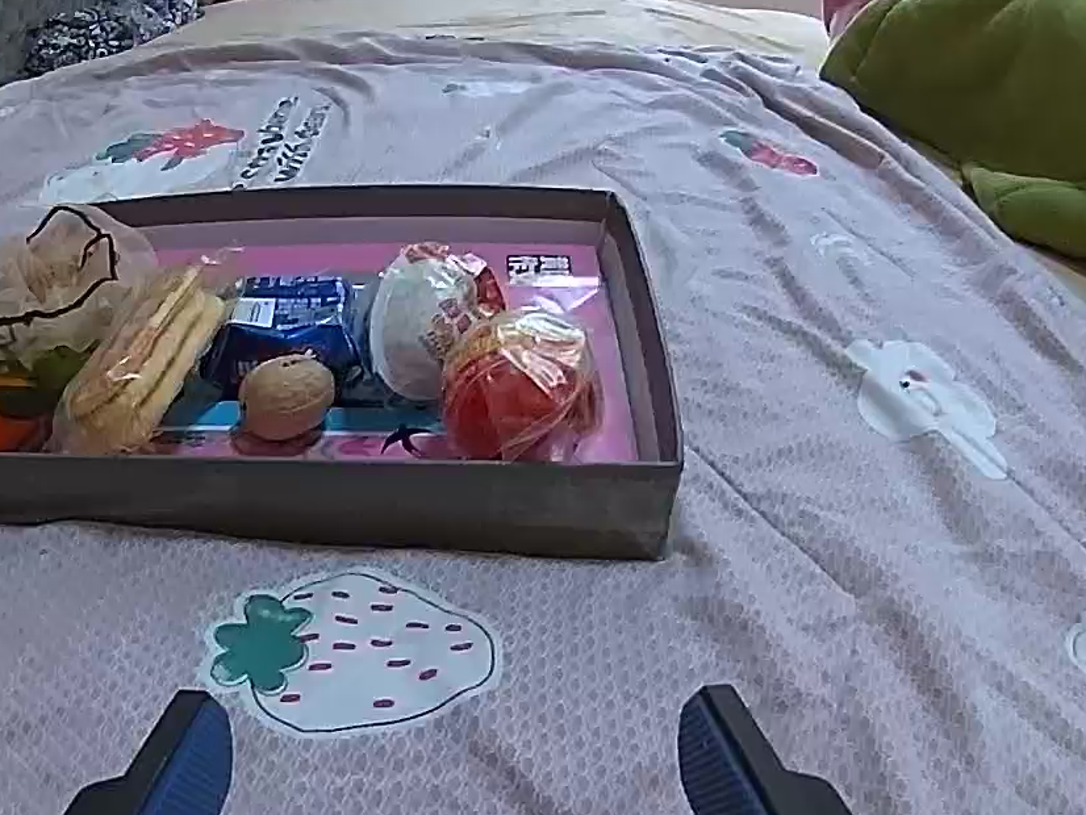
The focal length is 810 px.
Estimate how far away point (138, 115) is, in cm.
63.2
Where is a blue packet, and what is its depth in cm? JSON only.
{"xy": [285, 329], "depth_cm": 29.5}
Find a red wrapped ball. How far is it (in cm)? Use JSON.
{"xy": [516, 388], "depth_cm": 22.5}
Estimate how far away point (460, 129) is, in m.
0.56
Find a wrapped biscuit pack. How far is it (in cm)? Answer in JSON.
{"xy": [147, 362], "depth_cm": 25.1}
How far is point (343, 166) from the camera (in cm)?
50.3
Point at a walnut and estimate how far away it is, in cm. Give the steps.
Position in the image: (285, 397)
Edges: (239, 397), (334, 397)
Size in the image = 334 - 239 = 95 px
True size ≈ 3.3 cm
Depth = focal length × true size / size in the image = 810 × 3.3 / 95 = 28.1 cm
